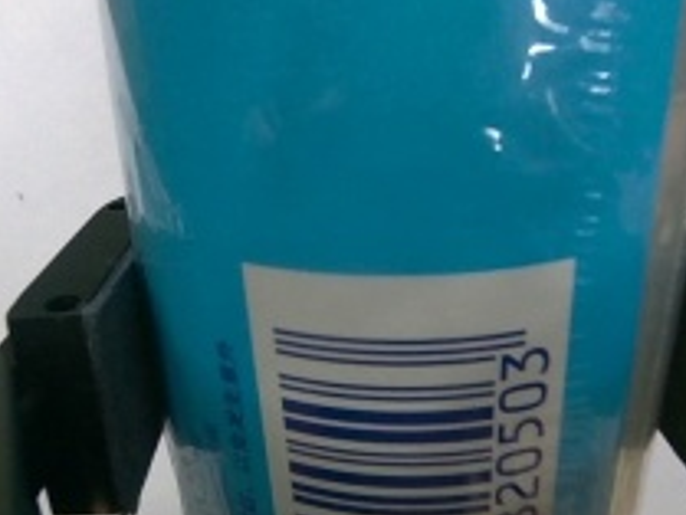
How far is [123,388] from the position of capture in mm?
81

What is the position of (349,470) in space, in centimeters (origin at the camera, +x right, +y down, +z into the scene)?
(0.1, 2.1, 7.1)

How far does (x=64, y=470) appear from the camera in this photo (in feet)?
0.261

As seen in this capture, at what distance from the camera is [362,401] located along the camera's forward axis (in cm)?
6.7

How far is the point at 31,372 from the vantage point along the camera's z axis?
7.5cm

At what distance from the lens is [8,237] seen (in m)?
0.279

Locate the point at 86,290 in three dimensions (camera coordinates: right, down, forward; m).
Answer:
(-0.028, 0.004, 0.077)

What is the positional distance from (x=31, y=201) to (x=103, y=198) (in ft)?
0.095

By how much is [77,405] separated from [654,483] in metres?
0.232

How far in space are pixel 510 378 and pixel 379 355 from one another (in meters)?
0.013

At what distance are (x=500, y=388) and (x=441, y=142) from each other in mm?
24

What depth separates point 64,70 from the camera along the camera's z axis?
302 mm

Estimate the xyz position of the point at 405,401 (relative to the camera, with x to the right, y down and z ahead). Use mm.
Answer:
(6, 14, 67)

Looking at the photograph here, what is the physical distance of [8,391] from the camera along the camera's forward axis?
7.0 cm

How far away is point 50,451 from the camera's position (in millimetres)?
79

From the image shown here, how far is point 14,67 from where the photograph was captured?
11.92 inches
